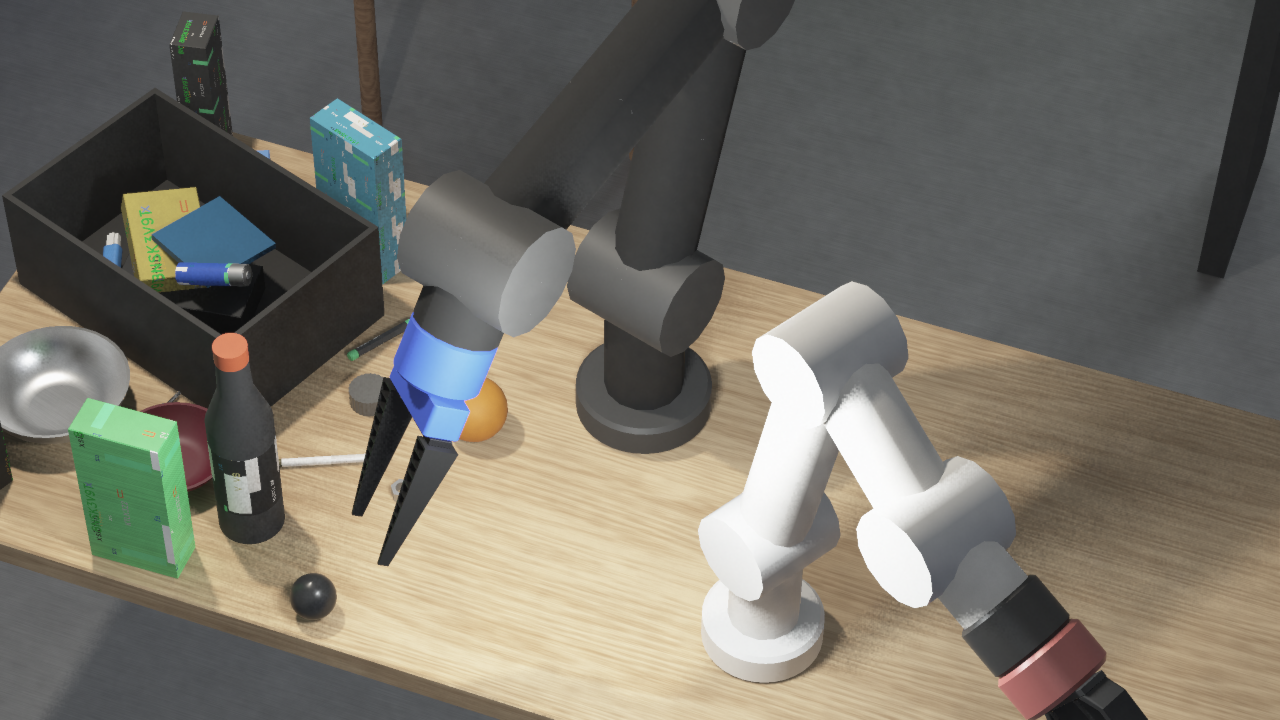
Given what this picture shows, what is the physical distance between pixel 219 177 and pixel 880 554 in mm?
962

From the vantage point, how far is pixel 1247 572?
2680mm

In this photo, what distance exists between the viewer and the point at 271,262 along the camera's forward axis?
292.4 cm

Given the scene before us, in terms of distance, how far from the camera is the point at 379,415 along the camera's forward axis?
8.140 feet

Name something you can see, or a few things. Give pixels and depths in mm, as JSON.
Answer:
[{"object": "box", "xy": [362, 173], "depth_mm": 2814}, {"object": "bottle", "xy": [242, 448], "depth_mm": 2589}]

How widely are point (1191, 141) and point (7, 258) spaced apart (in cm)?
165.0

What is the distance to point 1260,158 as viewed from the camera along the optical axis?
13.347 feet

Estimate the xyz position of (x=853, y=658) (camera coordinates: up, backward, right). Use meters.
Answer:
(-0.262, -2.608, 0.187)

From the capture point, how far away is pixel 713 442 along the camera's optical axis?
277.6cm

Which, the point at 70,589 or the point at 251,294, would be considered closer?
the point at 251,294

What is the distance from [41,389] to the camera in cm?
280.4

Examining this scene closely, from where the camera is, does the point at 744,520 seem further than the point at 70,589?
No

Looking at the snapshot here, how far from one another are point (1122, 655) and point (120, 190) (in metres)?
1.085

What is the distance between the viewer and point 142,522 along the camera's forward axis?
2612 mm

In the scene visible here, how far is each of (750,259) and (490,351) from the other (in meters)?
1.653

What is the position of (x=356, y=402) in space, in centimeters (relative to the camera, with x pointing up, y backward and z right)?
(-4.0, -278.4, -26.6)

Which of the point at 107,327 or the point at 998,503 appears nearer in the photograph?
the point at 998,503

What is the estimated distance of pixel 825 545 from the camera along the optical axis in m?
2.509
